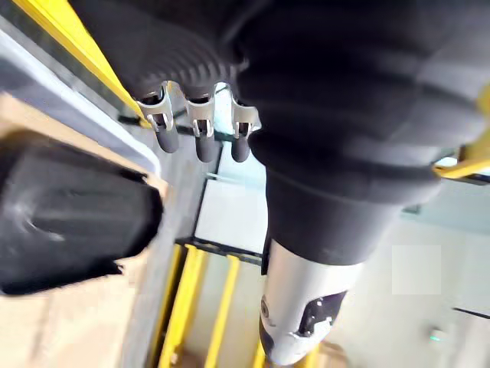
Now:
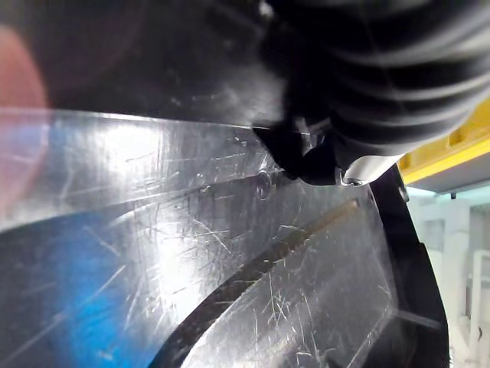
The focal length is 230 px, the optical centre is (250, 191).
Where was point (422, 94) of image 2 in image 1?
moved
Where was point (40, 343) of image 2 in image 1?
out of view
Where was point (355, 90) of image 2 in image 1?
moved
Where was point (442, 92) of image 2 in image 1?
moved
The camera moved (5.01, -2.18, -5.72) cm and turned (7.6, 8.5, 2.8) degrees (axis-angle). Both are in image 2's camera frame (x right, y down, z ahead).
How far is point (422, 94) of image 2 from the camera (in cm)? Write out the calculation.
In image 1: it moved, so can't triangulate
Depth by eye ~ 6.4 cm
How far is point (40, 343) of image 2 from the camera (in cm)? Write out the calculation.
In image 1: out of view, so can't triangulate
Depth by eye ~ 6.0 cm
